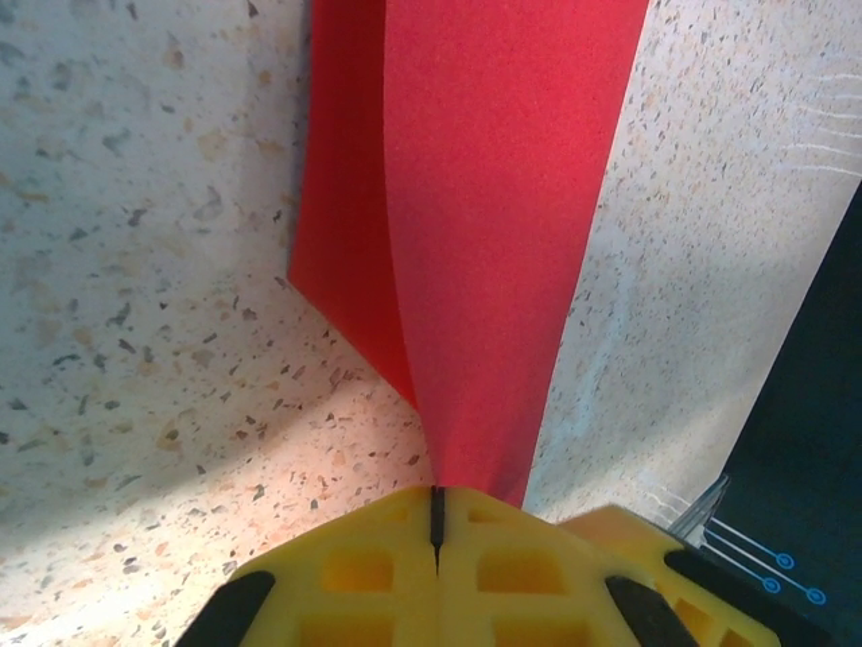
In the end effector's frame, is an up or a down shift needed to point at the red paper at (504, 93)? up
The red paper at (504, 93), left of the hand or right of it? right
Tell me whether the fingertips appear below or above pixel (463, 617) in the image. above
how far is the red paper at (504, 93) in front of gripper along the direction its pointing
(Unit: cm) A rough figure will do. 5
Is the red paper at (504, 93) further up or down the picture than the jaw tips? up
